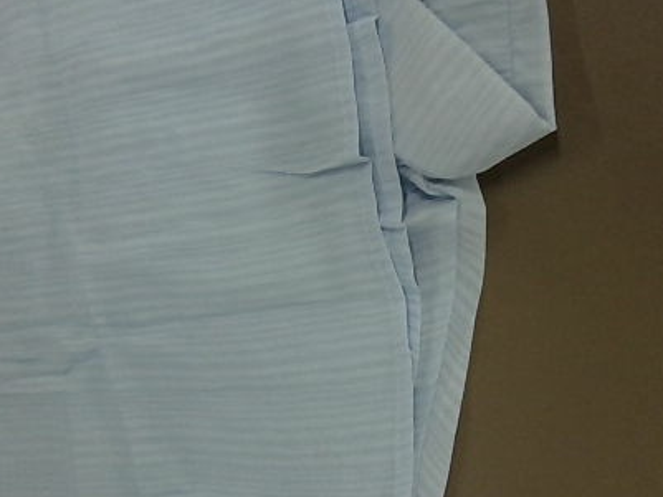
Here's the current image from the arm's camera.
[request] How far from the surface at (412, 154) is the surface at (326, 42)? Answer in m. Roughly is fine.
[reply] 0.06
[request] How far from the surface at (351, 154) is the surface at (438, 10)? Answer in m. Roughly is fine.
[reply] 0.06
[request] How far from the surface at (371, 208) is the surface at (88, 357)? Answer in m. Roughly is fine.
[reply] 0.16
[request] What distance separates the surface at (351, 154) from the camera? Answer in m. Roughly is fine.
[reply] 0.29
